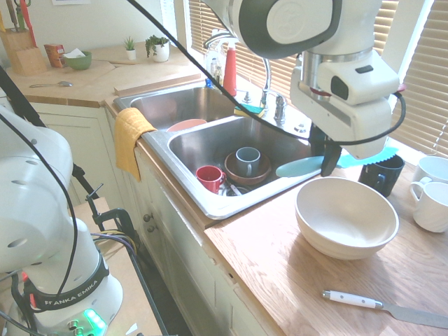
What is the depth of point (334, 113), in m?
0.385
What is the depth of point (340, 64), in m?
0.333
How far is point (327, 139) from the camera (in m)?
0.437
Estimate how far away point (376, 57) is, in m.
0.336
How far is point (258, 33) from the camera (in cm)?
28.7
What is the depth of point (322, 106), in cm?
40.9
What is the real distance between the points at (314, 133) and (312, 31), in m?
0.212
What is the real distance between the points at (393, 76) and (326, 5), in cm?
11.7
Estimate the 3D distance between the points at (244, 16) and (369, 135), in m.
0.204
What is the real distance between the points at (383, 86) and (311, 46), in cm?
9.5
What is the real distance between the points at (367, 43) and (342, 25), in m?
0.043
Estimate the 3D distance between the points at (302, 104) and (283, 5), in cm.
22.0
